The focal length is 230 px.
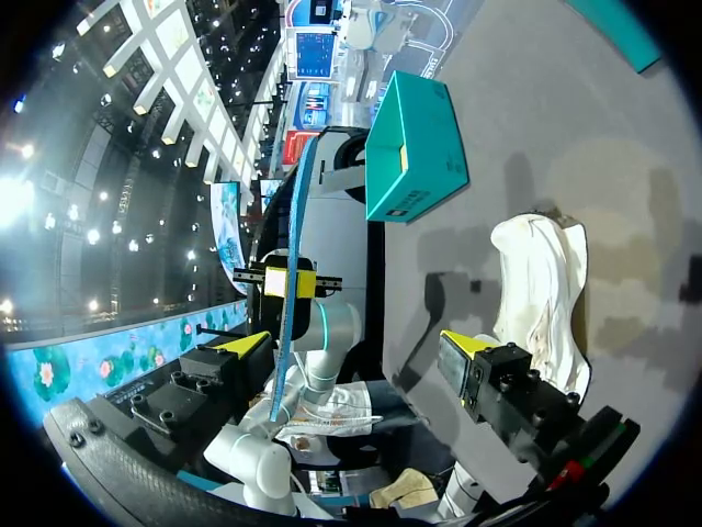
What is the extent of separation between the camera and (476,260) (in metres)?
0.402

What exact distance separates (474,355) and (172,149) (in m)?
6.946

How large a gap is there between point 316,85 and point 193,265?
6947 millimetres

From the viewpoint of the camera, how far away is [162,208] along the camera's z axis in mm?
4257

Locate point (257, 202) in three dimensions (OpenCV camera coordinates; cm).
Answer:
(-294.9, -151.5, 641.0)

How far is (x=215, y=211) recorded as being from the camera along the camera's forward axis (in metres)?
6.058

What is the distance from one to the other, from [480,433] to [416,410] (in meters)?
0.321

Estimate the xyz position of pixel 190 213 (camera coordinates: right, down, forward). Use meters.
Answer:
(-4.628, -1.110, 5.246)

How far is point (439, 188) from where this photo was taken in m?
0.463

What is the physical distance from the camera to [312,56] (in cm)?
490.4

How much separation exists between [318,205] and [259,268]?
2.522 m

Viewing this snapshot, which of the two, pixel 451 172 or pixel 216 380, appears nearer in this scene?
pixel 216 380

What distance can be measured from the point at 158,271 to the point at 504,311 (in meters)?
6.425

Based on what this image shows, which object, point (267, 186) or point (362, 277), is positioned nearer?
point (362, 277)

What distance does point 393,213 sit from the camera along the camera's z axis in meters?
0.664

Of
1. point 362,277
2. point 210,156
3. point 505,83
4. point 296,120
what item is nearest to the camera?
point 505,83

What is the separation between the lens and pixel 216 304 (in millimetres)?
6258

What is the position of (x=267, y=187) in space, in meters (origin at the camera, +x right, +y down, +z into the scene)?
(-2.689, -2.000, 6.497)

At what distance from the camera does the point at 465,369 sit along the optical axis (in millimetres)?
80

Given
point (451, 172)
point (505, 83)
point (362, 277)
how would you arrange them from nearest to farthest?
1. point (505, 83)
2. point (451, 172)
3. point (362, 277)

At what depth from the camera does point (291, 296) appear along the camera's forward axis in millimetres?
164

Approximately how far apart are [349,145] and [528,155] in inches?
112.97

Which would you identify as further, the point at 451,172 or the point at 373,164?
the point at 373,164
